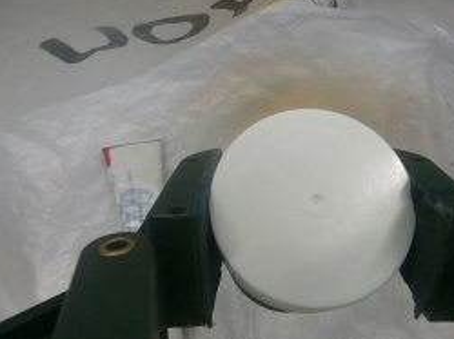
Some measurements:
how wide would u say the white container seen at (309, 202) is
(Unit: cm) 3.7 centimetres
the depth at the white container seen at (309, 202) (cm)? 6.9 centimetres
